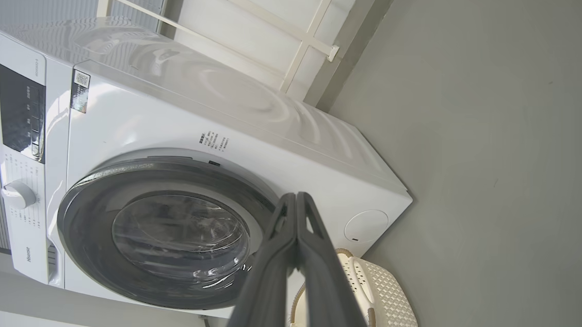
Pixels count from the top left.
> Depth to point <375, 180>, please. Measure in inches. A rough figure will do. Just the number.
20
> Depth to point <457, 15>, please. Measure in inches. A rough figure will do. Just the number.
25
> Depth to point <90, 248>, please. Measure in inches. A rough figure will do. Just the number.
19
